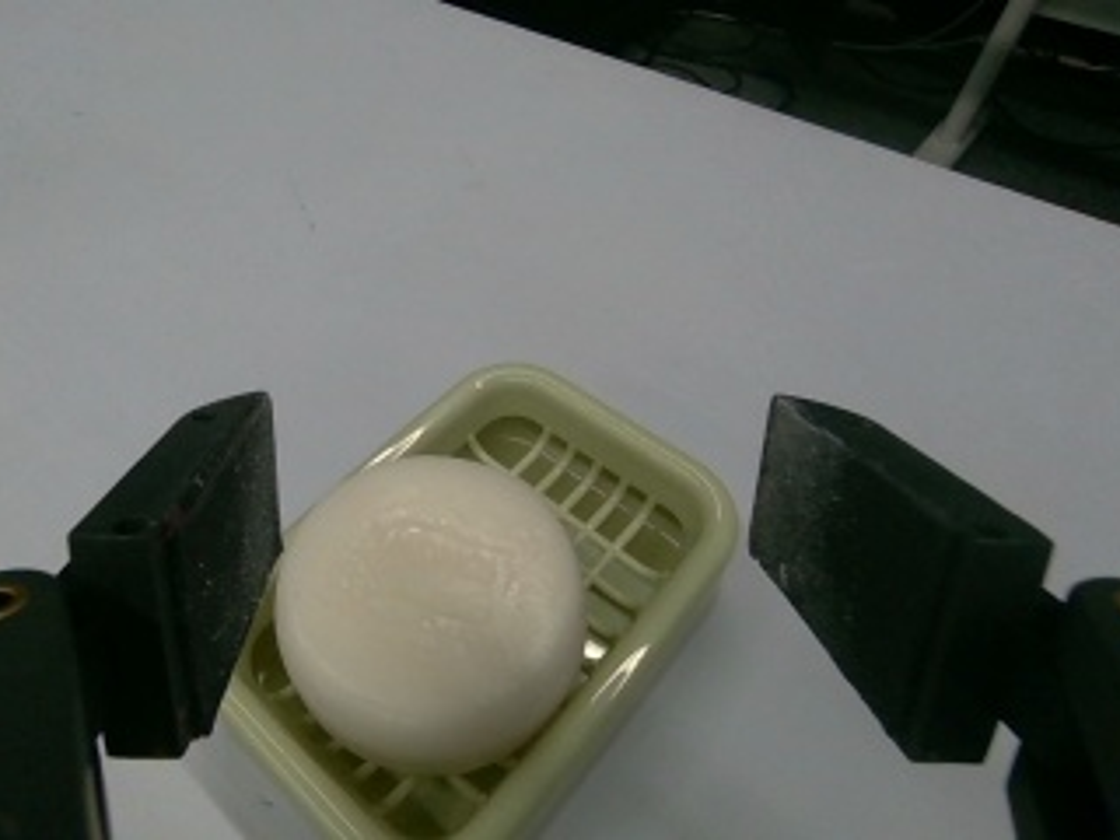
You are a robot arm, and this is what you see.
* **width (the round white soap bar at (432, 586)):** 6.2 cm
